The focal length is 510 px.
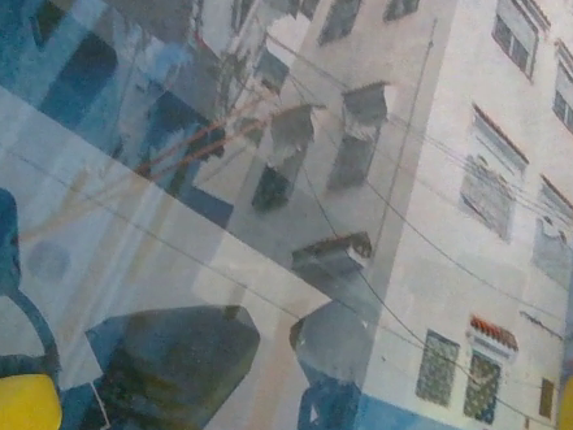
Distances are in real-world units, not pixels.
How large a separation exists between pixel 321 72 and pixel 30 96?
0.073 meters

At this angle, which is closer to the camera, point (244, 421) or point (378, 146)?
point (244, 421)

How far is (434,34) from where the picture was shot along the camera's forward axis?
0.165 metres

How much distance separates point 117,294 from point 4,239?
23mm

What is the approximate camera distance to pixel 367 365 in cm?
14.2

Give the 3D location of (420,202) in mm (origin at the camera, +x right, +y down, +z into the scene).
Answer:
(42, -4, 157)

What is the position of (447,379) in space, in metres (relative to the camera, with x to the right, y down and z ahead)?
(0.051, 0.052, 0.160)

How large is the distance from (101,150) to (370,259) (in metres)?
0.078

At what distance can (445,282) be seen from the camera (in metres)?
0.162

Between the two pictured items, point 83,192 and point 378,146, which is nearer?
point 83,192

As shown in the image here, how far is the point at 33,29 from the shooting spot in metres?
0.099

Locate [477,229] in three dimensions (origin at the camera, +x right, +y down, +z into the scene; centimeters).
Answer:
(6.5, 0.5, 17.3)

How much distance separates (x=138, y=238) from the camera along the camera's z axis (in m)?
0.108

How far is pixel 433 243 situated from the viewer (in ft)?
0.524

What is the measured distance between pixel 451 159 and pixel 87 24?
0.379 feet

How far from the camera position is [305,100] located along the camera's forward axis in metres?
0.135

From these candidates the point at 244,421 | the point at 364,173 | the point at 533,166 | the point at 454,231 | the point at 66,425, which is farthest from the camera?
the point at 533,166

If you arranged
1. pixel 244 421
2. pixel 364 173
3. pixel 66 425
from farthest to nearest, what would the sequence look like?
pixel 364 173 → pixel 244 421 → pixel 66 425

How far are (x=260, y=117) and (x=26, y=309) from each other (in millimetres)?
67

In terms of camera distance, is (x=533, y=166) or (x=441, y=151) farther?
(x=533, y=166)

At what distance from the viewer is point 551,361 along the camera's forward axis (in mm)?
195

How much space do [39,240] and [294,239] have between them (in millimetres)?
59

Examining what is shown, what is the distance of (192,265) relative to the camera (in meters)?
0.115
